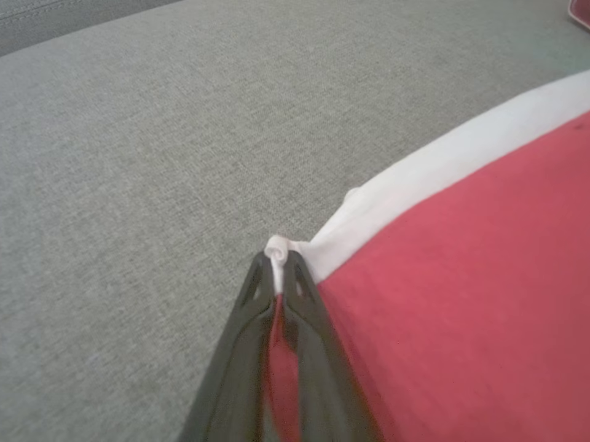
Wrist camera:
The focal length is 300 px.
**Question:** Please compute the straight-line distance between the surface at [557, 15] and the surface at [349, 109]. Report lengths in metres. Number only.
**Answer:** 0.264

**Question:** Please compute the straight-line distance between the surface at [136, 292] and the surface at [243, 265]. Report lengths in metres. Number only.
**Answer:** 0.037

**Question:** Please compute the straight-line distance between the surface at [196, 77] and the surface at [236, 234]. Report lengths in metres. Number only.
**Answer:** 0.104

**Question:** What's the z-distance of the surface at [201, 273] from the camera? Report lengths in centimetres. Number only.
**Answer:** 10.3

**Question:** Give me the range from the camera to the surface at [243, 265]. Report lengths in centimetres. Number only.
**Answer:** 10.6

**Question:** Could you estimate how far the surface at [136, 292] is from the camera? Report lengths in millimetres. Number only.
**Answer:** 97

